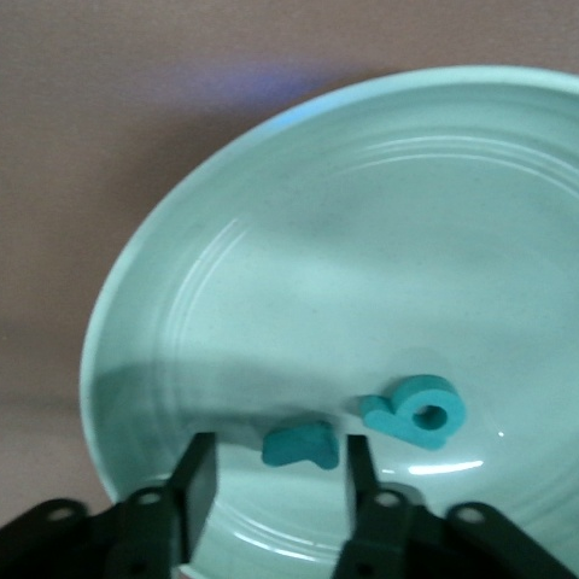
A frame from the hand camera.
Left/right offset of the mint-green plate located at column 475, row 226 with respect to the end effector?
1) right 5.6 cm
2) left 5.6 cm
1
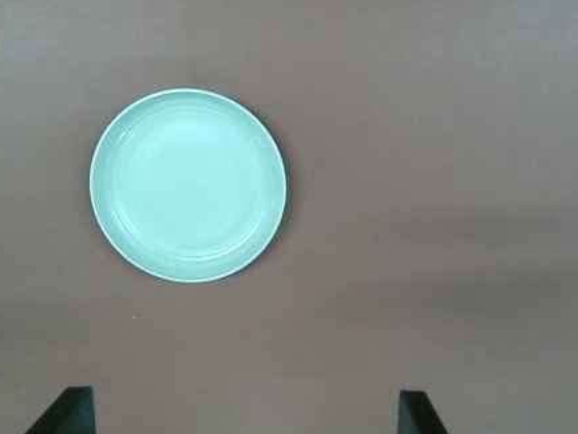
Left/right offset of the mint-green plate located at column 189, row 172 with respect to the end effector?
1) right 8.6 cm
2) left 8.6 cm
2
